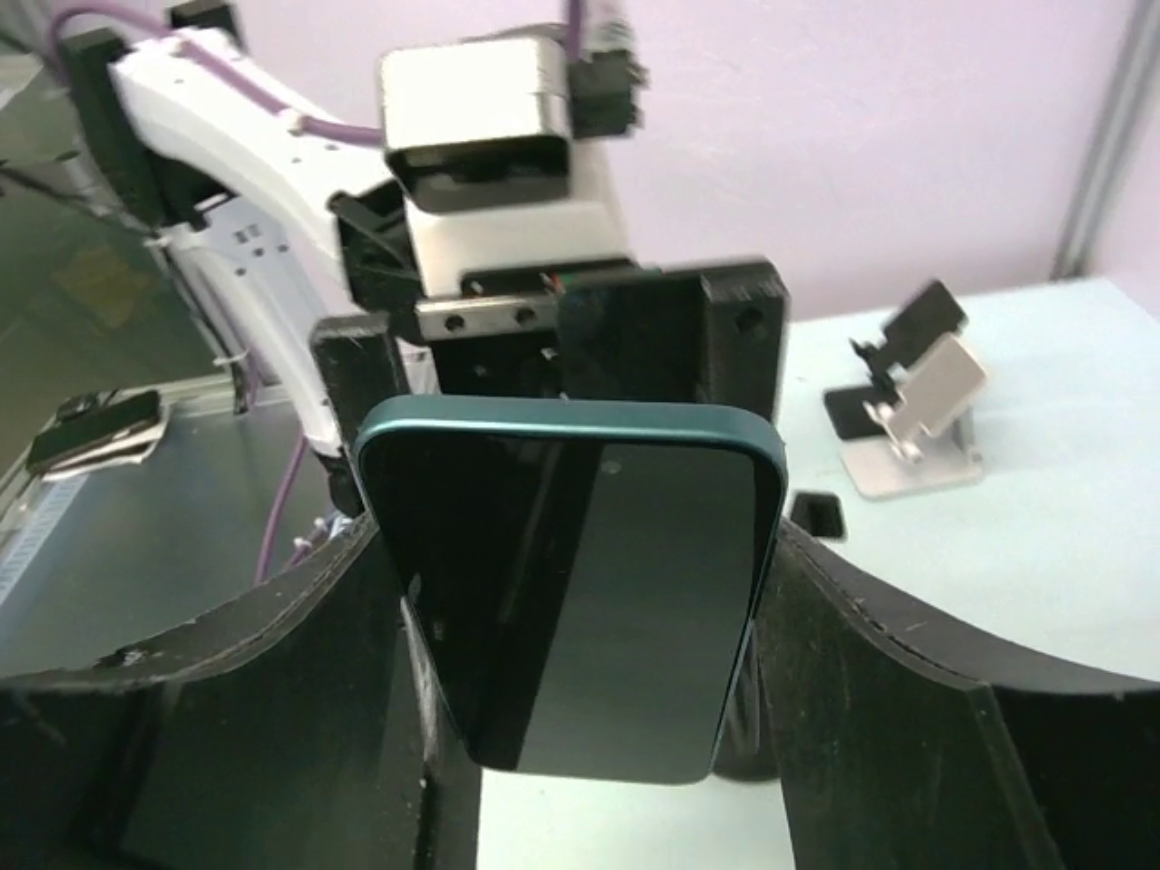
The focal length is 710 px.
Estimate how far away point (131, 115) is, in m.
0.387
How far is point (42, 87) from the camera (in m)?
0.674
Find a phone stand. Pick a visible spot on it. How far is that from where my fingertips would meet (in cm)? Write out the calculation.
Where the fingertips would meet: at (582, 520), depth ~ 14.9 cm
Phone stand: at (908, 434), depth ~ 60.0 cm
Ahead = object depth - fingertip depth = 60.0 - 14.9 = 45.1 cm
Right of the fingertips ~ 27.4 cm
Down from the fingertips ~ -2.2 cm
Straight-line distance = sqrt(ahead**2 + right**2 + down**2) = sqrt(45.1**2 + 27.4**2 + (-2.2)**2) = 52.8 cm
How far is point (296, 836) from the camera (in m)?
0.080
